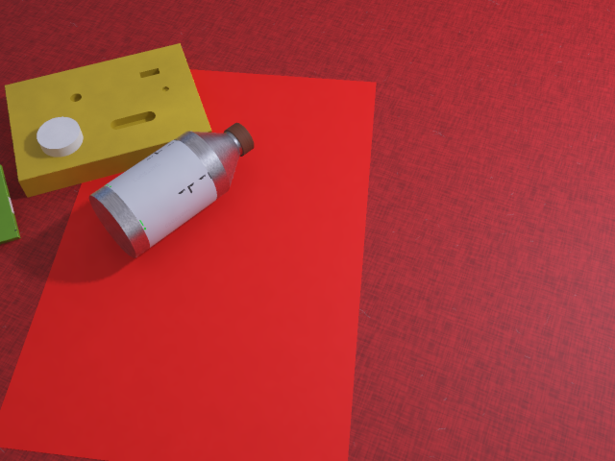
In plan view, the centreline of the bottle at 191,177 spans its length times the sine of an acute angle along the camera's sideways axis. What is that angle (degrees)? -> Around 46°
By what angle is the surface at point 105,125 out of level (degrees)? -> Around 1°
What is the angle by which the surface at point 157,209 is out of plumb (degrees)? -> Around 38°
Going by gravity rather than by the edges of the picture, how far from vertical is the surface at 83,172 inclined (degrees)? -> Around 0°
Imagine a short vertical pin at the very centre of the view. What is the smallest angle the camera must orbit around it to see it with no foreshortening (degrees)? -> Around 56°
